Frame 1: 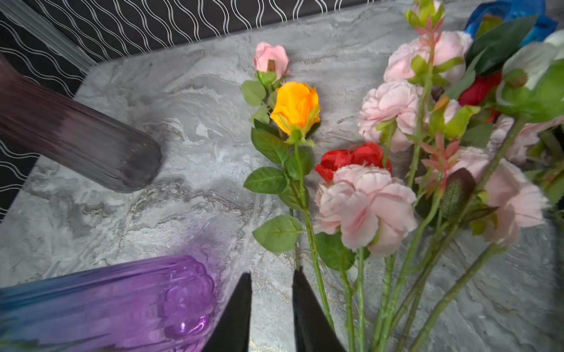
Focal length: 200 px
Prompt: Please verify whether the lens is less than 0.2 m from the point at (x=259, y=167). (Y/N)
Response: N.

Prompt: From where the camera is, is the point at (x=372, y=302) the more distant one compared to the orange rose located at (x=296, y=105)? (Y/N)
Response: N.

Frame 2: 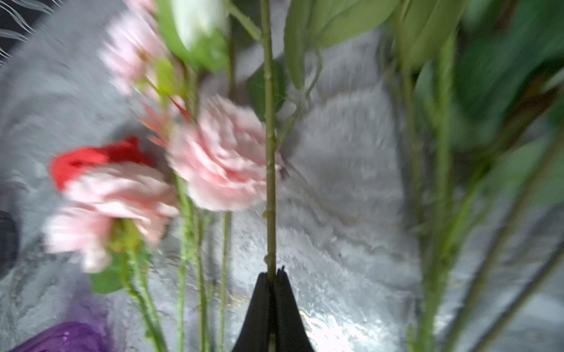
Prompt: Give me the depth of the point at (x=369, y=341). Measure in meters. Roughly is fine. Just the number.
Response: 0.13

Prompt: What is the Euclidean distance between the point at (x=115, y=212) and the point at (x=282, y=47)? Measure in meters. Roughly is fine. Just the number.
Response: 0.17

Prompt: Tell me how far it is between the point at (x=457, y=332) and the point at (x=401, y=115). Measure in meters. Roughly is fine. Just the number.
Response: 0.13

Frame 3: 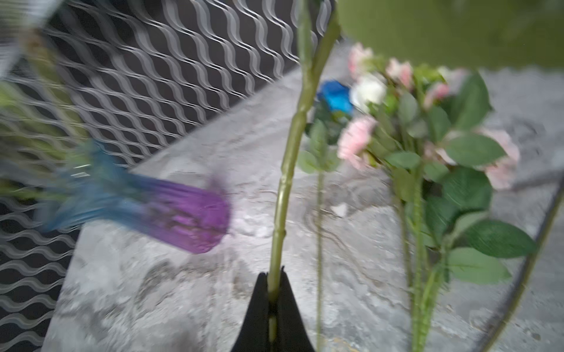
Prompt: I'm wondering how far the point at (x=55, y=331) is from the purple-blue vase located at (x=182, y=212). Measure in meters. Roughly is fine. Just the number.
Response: 0.59

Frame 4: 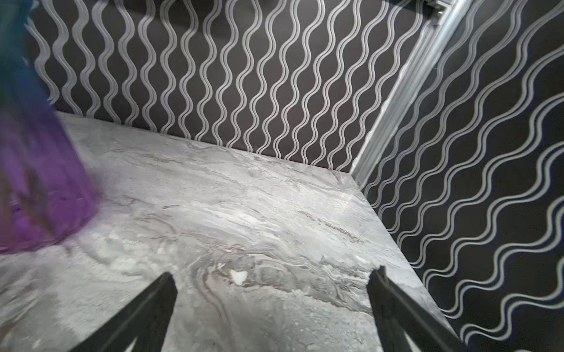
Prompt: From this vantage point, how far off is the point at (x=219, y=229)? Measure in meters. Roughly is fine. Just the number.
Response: 0.30

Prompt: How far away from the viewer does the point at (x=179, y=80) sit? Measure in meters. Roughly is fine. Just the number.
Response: 0.45

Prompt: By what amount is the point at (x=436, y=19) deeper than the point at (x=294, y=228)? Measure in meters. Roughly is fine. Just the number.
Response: 0.06

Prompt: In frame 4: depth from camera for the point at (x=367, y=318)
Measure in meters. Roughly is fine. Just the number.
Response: 0.25

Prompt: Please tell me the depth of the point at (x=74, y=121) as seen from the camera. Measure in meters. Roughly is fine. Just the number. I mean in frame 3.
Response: 0.54

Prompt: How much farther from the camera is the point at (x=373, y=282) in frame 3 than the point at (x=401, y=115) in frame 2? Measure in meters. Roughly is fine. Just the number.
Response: 0.10

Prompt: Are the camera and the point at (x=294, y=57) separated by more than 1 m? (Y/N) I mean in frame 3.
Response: N.

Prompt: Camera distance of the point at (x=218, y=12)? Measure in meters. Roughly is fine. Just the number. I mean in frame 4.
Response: 0.39

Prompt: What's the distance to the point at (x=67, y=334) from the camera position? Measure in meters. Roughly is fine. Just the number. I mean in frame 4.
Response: 0.17

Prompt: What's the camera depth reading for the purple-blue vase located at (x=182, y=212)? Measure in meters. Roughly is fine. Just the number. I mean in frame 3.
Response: 0.30

